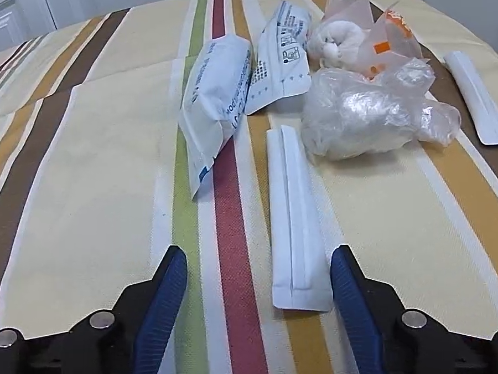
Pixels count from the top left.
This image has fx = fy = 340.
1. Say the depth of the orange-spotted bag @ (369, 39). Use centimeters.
17.5 cm.
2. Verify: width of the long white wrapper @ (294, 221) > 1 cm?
Yes.
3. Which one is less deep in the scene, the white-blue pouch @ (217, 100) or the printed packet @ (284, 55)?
The white-blue pouch.
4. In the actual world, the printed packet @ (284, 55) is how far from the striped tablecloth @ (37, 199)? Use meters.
0.167 m.
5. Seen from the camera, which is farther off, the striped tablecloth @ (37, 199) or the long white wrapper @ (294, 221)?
The striped tablecloth.
